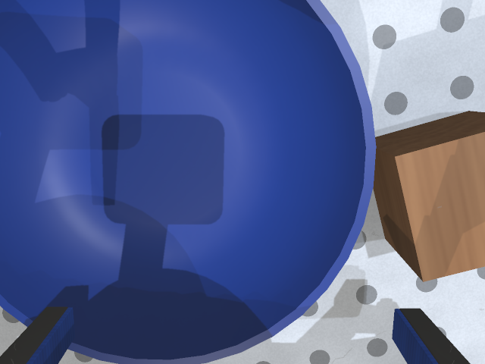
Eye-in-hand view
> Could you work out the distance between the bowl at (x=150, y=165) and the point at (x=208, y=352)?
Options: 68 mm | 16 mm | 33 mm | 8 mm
68 mm
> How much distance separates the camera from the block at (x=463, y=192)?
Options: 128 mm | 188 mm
128 mm
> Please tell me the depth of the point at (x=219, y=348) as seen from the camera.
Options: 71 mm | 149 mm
149 mm
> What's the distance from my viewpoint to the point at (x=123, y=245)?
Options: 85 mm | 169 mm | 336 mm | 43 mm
169 mm
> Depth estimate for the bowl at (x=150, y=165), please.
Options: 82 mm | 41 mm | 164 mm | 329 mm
164 mm
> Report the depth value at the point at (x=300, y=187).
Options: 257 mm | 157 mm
157 mm
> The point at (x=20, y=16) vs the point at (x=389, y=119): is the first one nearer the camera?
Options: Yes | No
Yes
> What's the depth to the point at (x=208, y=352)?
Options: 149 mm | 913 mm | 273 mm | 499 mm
149 mm
